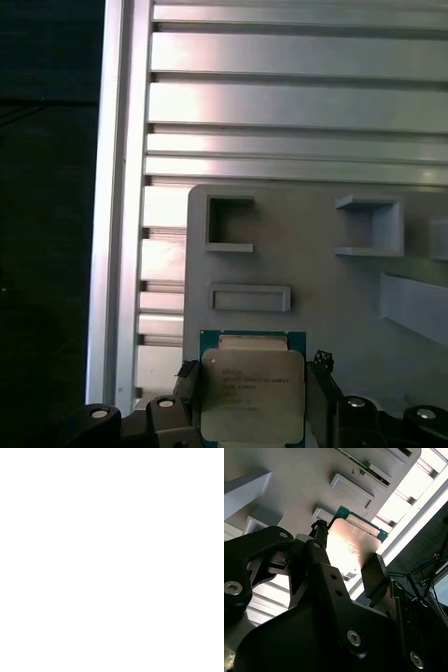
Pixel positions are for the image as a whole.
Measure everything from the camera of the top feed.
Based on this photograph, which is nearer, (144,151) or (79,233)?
(144,151)

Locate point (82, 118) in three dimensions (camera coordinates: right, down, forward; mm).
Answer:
(-429, -322, 1129)

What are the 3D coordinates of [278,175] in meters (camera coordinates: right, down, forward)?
(0.041, -0.037, 0.277)

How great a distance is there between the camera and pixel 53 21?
45.59 inches

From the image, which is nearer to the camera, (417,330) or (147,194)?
(417,330)

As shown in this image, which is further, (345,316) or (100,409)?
(345,316)

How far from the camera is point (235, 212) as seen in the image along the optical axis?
271 millimetres

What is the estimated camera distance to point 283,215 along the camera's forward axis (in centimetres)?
26.9

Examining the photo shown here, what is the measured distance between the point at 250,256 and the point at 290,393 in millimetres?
128

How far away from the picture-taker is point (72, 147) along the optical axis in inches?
44.34

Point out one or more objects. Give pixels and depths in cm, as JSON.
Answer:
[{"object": "cpu", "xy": [249, 392], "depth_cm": 15.0}]

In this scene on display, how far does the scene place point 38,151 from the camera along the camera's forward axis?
44.64 inches

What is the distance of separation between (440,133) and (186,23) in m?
0.210

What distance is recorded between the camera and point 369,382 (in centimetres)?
26.1

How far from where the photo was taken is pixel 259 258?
268mm

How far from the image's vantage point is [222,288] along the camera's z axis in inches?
10.11

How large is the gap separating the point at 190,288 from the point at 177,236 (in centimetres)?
4.0
